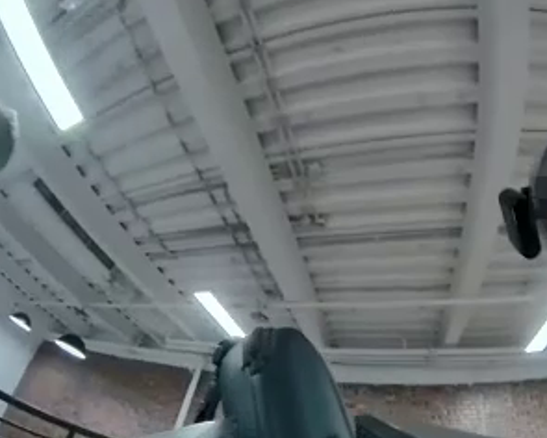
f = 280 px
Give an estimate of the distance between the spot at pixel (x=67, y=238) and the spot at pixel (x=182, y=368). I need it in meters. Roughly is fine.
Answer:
2.7 m
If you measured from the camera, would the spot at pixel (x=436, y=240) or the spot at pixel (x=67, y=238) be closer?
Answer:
the spot at pixel (x=436, y=240)
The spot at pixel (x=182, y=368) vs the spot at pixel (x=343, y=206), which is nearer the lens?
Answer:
the spot at pixel (x=343, y=206)
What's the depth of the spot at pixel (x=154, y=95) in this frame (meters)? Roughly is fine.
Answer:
2.0 m
